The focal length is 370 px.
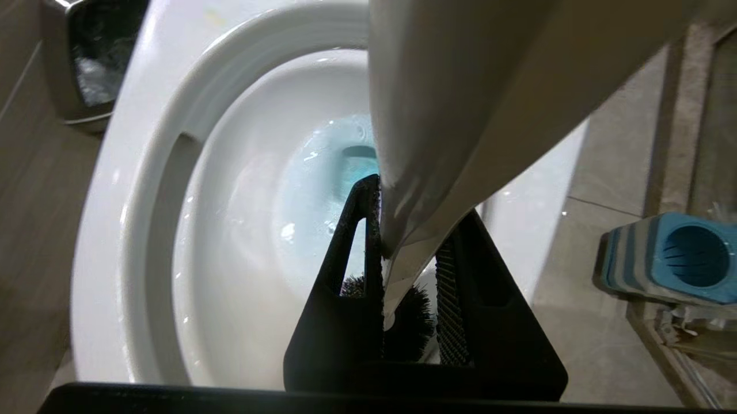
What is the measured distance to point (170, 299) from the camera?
325 mm

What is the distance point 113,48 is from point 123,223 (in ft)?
1.454

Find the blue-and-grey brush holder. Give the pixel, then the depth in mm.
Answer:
(667,258), 495 mm

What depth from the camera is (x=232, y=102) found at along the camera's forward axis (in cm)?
37.5

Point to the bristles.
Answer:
(411,328)

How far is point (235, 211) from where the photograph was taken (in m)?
0.407

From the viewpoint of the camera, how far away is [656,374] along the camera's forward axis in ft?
1.966

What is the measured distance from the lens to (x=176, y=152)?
0.335 meters

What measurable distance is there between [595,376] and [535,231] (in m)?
0.500

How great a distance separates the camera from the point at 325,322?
76 millimetres

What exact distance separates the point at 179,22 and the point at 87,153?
0.457 metres

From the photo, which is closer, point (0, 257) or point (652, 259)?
point (652, 259)

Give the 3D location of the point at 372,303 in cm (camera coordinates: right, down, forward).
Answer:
(0.0, 2.1, 8.1)

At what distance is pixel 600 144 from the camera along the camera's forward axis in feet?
2.243

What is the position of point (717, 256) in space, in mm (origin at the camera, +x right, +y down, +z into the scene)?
(451, 66, 476)

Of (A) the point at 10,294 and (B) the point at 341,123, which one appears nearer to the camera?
(B) the point at 341,123

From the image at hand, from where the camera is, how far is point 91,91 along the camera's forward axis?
0.492 m

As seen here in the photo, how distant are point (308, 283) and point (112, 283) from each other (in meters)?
0.192

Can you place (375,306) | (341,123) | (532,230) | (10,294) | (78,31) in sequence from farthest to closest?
(10,294), (78,31), (341,123), (532,230), (375,306)
